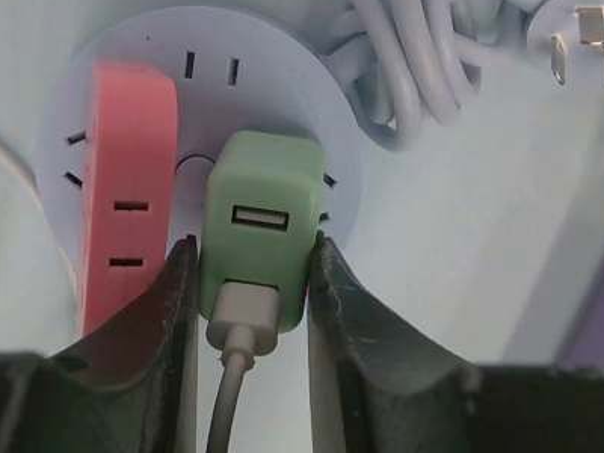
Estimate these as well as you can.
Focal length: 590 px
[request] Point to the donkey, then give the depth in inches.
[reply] no donkey in view
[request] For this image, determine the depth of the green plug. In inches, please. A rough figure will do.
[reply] 5
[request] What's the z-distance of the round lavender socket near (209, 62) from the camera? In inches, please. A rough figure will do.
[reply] 6
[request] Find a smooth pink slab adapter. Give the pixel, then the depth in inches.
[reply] (129, 192), 5 inches
